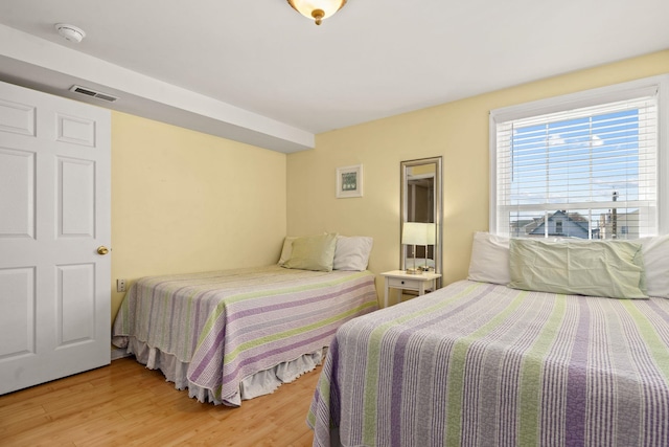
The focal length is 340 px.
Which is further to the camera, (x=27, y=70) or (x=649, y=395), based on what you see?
(x=27, y=70)

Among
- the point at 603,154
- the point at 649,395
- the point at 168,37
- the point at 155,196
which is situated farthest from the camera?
the point at 155,196

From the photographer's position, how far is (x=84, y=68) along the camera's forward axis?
2309mm

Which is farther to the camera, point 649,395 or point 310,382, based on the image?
point 310,382

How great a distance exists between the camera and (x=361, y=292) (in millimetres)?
3354

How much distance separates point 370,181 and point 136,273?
96.4 inches

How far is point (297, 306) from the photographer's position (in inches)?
105

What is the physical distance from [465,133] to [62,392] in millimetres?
3685

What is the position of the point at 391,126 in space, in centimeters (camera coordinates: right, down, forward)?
(60, -102, 359)

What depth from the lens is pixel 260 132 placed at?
3547 millimetres

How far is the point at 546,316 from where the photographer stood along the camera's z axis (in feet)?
5.56

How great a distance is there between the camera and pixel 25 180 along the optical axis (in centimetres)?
229

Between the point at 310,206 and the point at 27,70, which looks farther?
the point at 310,206

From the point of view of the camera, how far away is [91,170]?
8.51 feet

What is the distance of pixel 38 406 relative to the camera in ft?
6.84

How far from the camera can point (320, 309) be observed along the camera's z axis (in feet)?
9.34

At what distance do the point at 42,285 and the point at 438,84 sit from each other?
10.9 feet

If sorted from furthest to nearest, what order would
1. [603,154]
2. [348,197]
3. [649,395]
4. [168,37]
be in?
1. [348,197]
2. [603,154]
3. [168,37]
4. [649,395]

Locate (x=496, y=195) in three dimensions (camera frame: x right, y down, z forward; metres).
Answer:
(1.39, -0.24, 2.94)

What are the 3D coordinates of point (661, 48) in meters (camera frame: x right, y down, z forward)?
(2.20, -1.18, 2.30)

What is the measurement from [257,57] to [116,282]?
219 centimetres

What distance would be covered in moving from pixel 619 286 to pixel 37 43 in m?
3.94

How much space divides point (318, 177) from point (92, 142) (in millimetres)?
2290
